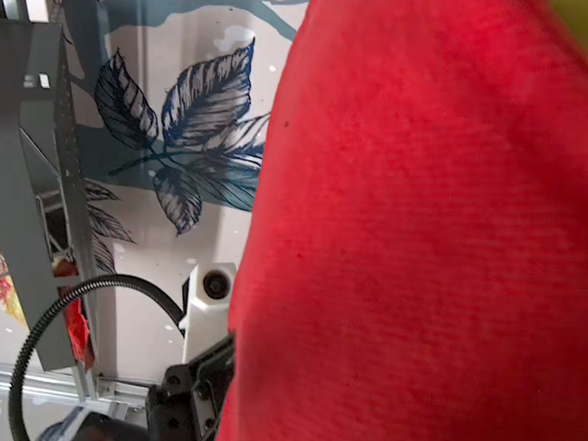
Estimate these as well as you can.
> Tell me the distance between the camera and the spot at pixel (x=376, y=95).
7.5 centimetres
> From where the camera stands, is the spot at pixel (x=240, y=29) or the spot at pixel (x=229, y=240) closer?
the spot at pixel (x=240, y=29)
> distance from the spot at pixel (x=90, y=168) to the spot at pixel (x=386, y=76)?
66.0 centimetres
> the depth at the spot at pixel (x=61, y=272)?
52.9 centimetres
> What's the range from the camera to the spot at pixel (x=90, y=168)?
67.3 centimetres
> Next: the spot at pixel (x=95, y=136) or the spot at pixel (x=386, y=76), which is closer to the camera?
the spot at pixel (x=386, y=76)
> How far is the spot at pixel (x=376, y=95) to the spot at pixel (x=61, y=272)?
51.7 centimetres
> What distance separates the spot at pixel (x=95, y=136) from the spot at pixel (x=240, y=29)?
24.2 centimetres
